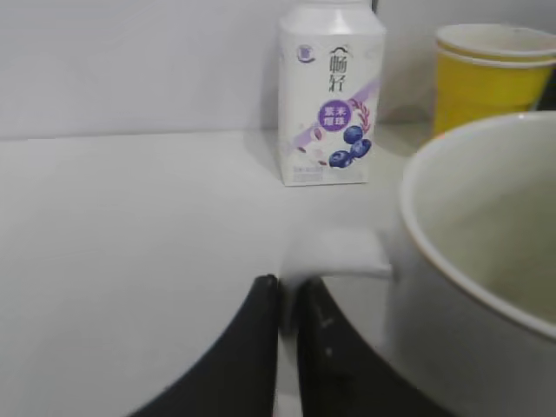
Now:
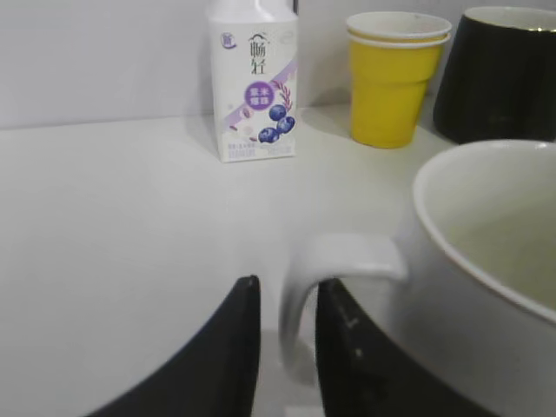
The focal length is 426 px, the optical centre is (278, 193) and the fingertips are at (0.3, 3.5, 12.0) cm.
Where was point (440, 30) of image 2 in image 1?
[546, 50]
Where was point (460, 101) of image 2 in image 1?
out of view
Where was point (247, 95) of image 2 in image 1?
[321, 114]
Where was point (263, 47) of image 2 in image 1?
[345, 62]
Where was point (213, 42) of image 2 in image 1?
[287, 54]
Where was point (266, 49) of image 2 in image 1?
[347, 64]
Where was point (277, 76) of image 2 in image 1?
[357, 95]
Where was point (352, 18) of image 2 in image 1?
[443, 30]
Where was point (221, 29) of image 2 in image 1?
[298, 40]
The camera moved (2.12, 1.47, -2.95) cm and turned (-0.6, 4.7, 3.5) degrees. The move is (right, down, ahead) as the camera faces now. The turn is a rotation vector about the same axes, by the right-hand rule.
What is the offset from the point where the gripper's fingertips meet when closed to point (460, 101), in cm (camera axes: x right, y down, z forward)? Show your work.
Same point in image 1: out of view, so can't triangulate
Depth ≈ 31.9 cm
Right of the camera = (x − centre x) × depth / focal length = (460 − 278) × 31.9 / 426 = 13.6 cm
Down from the camera = (y − centre y) × depth / focal length = (101 − 193) × 31.9 / 426 = -6.9 cm
From the fingertips = (right, down, depth) − fingertips = (13.6, -6.9, 31.9) − (0.3, 3.5, 12.0) = (13.3, -10.4, 19.9) cm
Between the fingers? no
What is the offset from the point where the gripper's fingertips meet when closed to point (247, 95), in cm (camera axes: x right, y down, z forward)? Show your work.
Same point in image 1: (321, 114)
Lens distortion: small
With the camera's turn undone = (321, 114) rotated by (0.6, -4.7, -3.5) degrees = (281, 108)
Shift in x = 281 − 247 = 34 px
Pixels from centre = 281 − 278 = 3 px
Depth = (focal length × move right − pixels from centre × move ahead) / shift = (426 × 2.12 − 3 × (-2.95)) / 34 = (903.12 − (-8.85)) / 34 = 911.97 / 34 = 26.8 cm
Right of the camera = (x − centre x) × depth / focal length = (247 − 278) × 26.8 / 426 = -2.0 cm
Down from the camera = (y − centre y) × depth / focal length = (95 − 193) × 26.8 / 426 = -6.2 cm
From the fingertips = (right, down, depth) − fingertips = (-2.0, -6.2, 26.8) − (0.3, 3.5, 12.0) = (-2.3, -9.7, 14.8) cm
Between the fingers? no
